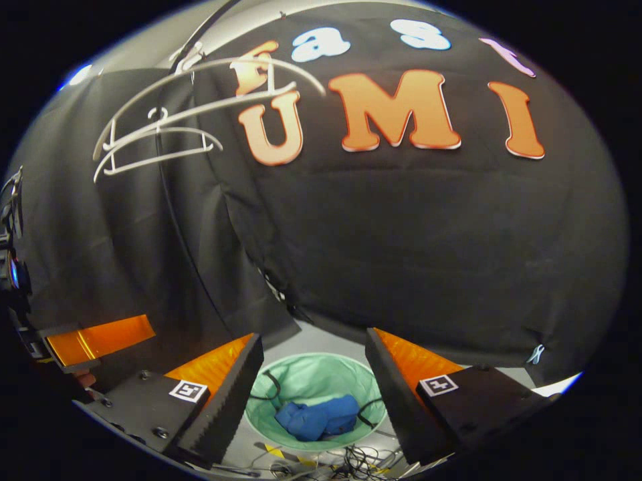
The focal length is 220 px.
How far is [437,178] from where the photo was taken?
0.55 metres

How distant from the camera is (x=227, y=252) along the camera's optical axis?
3.564ft

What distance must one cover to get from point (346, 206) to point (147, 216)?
2.727 feet

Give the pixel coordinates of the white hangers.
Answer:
(160,137)

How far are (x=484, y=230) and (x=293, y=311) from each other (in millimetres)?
1352

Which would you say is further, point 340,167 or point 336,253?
point 336,253

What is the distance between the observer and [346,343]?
1396 mm

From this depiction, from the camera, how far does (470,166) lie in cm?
47.7

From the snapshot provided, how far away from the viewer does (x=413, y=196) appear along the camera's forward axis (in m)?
0.62

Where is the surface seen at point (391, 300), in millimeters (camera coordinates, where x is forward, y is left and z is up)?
(936, -337, -321)

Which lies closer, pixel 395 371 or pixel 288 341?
pixel 395 371

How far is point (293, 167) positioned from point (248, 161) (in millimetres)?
252

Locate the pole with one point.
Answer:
(176, 220)

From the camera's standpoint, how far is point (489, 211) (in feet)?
1.66

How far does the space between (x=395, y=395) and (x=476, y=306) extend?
2.992 feet

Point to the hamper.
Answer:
(313, 374)

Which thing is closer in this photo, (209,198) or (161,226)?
(161,226)

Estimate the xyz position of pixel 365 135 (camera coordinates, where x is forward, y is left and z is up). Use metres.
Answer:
(0.587, -0.143, 0.372)

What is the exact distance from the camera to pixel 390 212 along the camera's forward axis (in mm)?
702

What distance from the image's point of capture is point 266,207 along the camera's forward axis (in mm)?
1018
